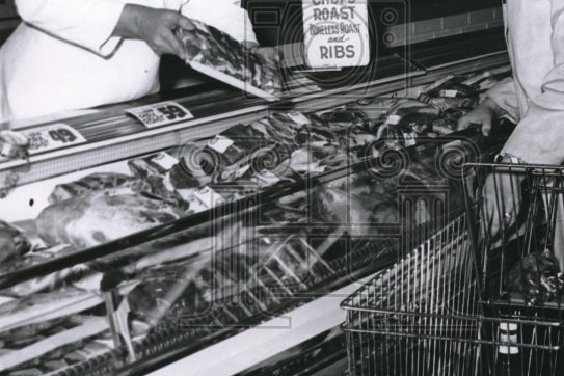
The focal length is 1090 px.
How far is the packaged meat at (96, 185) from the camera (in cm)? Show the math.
Opposite edges: (48, 198), (134, 178)
Actual size ~ 21.3 cm
Apparent size = sqrt((134 - 48)**2 + (198 - 178)**2) = 88 px
Distance = focal length * actual size / apparent size = 1090 * 21.3 / 88 = 263.8 cm
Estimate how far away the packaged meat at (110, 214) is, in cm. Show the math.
Opposite edges: (36, 231), (185, 205)
Actual size ~ 35.6 cm
Apparent size = sqrt((185 - 36)**2 + (231 - 205)**2) = 151 px
Distance = focal length * actual size / apparent size = 1090 * 35.6 / 151 = 257.0 cm
